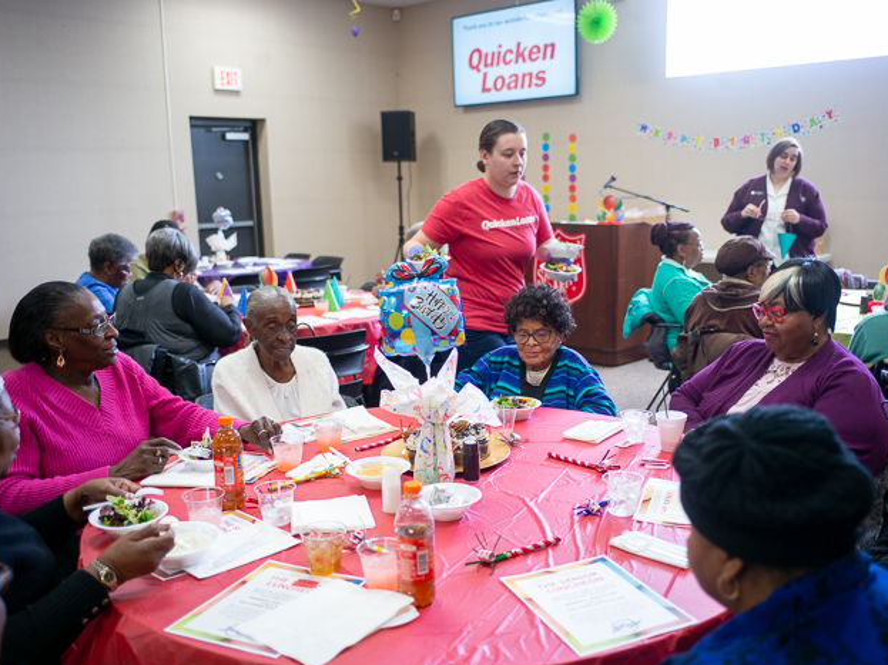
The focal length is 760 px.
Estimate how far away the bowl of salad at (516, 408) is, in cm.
274.0
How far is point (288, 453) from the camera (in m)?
2.29
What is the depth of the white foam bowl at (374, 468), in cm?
220.5
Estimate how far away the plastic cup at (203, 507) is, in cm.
187.5
